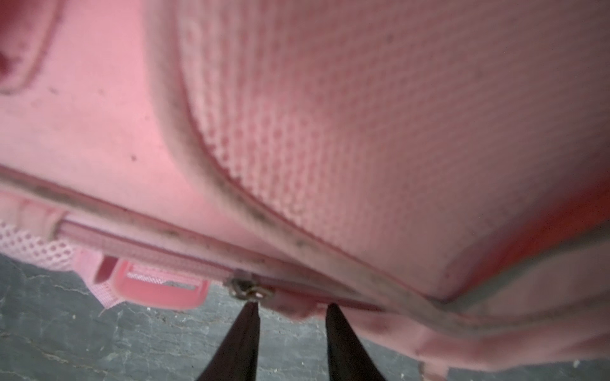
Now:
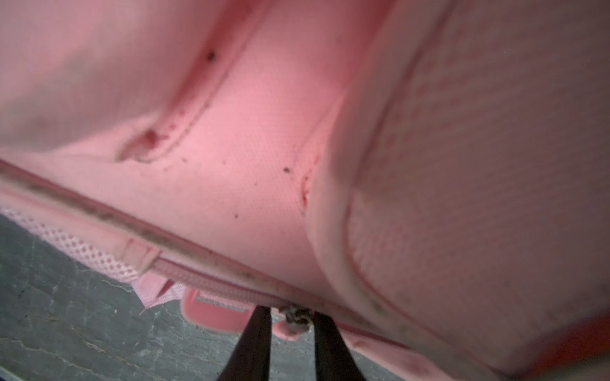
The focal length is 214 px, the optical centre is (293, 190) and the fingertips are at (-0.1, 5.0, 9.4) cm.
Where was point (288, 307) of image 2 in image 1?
[233, 276]
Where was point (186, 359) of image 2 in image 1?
[157, 356]
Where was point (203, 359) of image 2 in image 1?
[175, 354]
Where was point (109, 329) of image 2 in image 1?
[70, 336]
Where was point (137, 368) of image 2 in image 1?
[106, 374]
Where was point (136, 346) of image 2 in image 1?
[102, 351]
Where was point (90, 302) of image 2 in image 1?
[44, 310]
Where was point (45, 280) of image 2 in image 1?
out of view
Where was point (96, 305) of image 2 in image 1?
[51, 313]
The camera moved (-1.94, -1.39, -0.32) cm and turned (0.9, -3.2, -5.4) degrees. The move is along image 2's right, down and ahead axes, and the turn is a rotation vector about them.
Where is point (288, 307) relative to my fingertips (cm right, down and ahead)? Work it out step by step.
Same point in image 1: (233, 276)
Lens distortion: small
Corrected for the turn = (233, 276) rotated by (-0.9, 3.2, 5.4) degrees = (237, 273)
Disparity in x = 237 − 288 = -51 px
Pixels from centre = 237 − 293 = -56 px
Depth = (focal length × move right − pixels from centre × move ahead) ÷ disparity = (214 × (-1.94) − (-56) × (-0.32)) ÷ (-51) = (-415.16 − 17.92) ÷ (-51) = -433.08 ÷ (-51) = 8.5 cm
Right of the camera ≈ -0.2 cm
Down from the camera ≈ 4.3 cm
From the fingertips = (right, down, depth) − fingertips = (-0.2, 4.3, 8.5) − (-0.1, 5.0, 9.4) = (-0.1, -0.7, -0.9) cm
Would closing now pinch that exact spot? maybe
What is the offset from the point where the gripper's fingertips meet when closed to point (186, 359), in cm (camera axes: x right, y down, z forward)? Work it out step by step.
Same point in image 1: (157, 356)
Lens distortion: small
Corrected for the turn = (157, 356) rotated by (-0.9, 3.2, 5.4) degrees = (157, 343)
Disparity in x = 157 − 186 = -29 px
Pixels from centre = 157 − 293 = -136 px
Depth = (focal length × move right − pixels from centre × move ahead) ÷ disparity = (214 × (-1.94) − (-136) × (-0.32)) ÷ (-29) = (-415.16 − 43.52) ÷ (-29) = -458.68 ÷ (-29) = 15.8 cm
Right of the camera ≈ -7.9 cm
Down from the camera ≈ 11.7 cm
From the fingertips = (right, down, depth) − fingertips = (-7.9, 11.7, 15.8) − (-0.1, 5.0, 9.4) = (-7.8, 6.7, 6.4) cm
Would closing now pinch that exact spot? no
